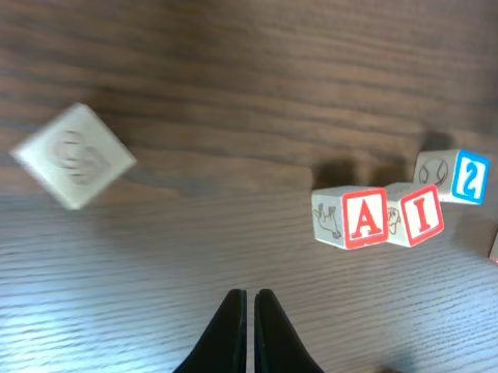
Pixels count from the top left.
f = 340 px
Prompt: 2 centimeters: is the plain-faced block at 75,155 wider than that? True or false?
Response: true

